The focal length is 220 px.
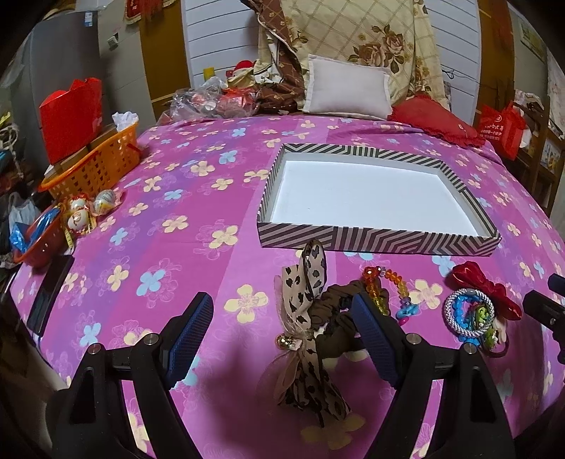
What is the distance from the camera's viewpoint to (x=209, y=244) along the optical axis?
25.4 centimetres

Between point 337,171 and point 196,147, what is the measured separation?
38.2 cm

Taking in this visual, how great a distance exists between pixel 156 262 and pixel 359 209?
10.75 inches

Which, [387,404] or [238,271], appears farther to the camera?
[238,271]

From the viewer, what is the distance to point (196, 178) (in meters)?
0.374

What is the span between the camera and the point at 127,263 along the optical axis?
9.25 inches

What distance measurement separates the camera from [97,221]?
0.312 metres

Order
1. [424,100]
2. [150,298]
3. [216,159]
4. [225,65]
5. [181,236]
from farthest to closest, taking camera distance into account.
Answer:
[225,65] > [424,100] > [216,159] > [181,236] > [150,298]

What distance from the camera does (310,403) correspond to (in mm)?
115

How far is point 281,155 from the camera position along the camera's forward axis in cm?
35.6

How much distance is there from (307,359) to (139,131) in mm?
1769

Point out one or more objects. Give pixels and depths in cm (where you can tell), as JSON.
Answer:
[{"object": "brown scrunchie", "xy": [335, 314], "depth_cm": 17.0}, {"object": "rainbow bead bracelet", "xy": [384, 286]}, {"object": "orange basket", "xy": [95, 165]}, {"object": "leopard-print ribbon bow", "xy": [305, 317], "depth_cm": 15.6}, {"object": "shallow striped box", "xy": [353, 242], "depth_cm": 21.8}]

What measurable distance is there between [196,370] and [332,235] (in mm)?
180

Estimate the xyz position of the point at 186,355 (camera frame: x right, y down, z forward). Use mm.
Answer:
(-40, 49, 73)

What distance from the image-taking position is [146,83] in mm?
961

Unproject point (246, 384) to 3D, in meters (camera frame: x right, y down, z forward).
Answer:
(-0.028, 0.116, 0.141)

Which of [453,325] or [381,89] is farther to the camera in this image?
[381,89]

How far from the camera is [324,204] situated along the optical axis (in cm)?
29.3
